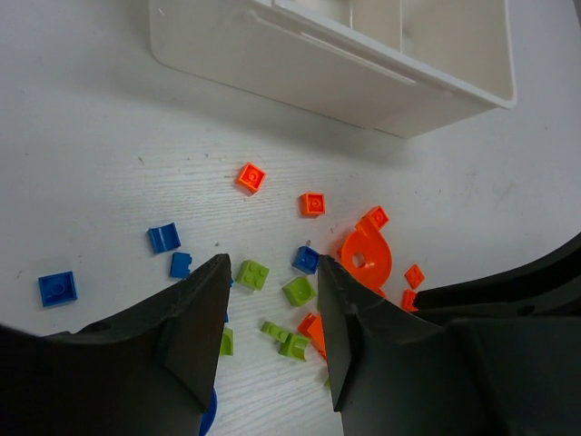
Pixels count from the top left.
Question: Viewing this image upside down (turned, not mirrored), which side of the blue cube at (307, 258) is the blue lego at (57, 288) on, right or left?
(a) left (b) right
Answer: b

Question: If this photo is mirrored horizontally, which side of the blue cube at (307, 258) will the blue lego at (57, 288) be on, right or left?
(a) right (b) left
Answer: a

